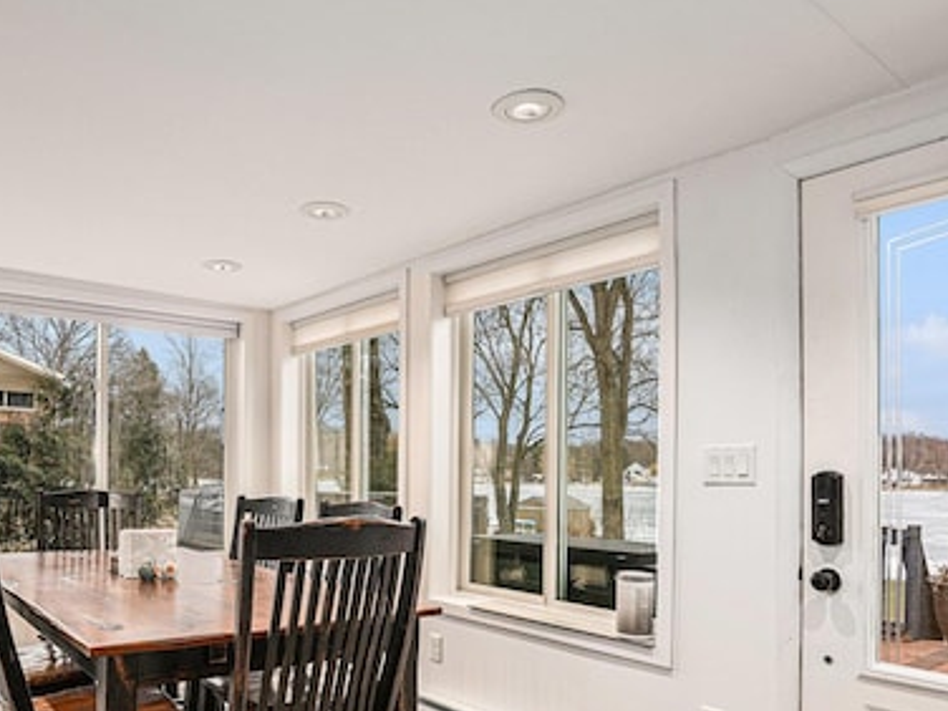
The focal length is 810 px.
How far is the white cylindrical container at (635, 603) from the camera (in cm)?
294.7
